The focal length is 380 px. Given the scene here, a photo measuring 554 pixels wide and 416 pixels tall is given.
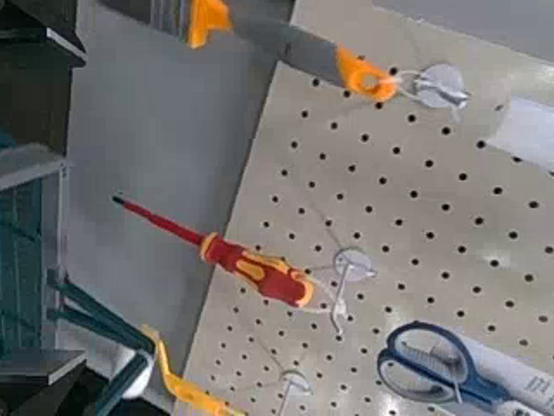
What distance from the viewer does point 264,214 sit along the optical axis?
0.382 metres

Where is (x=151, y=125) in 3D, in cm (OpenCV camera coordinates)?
(-14.4, -9.5, 43.0)

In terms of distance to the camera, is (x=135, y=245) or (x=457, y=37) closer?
(x=457, y=37)

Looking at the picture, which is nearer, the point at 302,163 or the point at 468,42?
the point at 468,42

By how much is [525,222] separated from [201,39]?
0.290m

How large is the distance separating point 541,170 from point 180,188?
0.350 metres

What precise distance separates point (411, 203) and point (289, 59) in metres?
0.169

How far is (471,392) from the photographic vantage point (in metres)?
0.267

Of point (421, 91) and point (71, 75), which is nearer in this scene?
point (421, 91)

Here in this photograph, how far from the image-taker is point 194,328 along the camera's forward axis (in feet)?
1.659

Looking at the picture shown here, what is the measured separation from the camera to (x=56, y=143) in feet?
1.570

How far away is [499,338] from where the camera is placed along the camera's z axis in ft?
1.124

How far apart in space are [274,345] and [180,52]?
0.337m

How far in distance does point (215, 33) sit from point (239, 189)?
0.157 m

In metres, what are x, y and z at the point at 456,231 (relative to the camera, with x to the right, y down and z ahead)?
(0.155, 0.020, 0.327)

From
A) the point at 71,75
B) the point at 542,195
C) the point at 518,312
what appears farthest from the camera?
the point at 71,75

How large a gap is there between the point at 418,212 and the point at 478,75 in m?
0.118

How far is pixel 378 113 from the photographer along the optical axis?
319 mm

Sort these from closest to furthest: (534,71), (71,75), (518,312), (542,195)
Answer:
(534,71) → (542,195) → (518,312) → (71,75)

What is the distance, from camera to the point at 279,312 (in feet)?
1.348

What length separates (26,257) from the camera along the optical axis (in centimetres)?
34.6

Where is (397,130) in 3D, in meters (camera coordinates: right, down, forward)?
(0.101, -0.065, 0.318)

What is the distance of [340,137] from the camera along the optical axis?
335 mm
